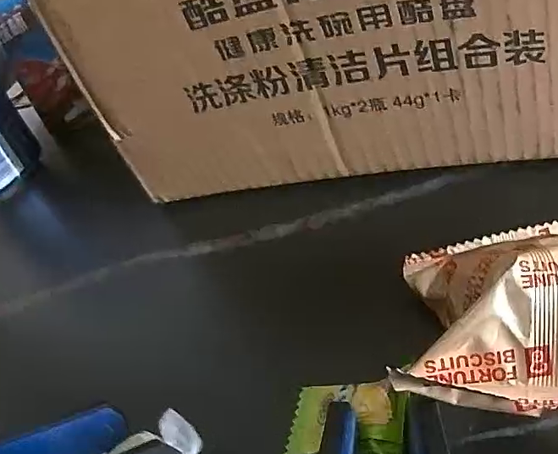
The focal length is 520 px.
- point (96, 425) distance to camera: 151 millimeters.
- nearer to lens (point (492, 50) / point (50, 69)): Point (492, 50).
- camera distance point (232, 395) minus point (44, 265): -108 millimeters.
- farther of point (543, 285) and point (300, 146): Point (300, 146).
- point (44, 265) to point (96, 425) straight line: 147 millimeters.
